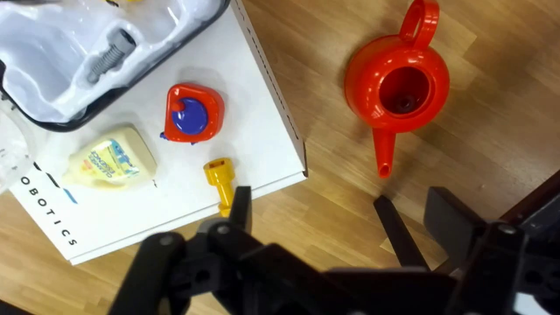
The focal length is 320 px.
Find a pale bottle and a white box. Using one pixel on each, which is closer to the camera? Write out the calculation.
Pale bottle: pixel (112, 159), depth ≈ 31.7 cm
White box: pixel (175, 188), depth ≈ 36.1 cm
Depths: 31.7 < 36.1
Closer: pale bottle
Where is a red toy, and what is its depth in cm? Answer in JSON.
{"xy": [194, 116], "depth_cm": 29.4}
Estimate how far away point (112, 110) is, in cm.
32.8
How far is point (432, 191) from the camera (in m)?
0.154
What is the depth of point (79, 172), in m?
0.328
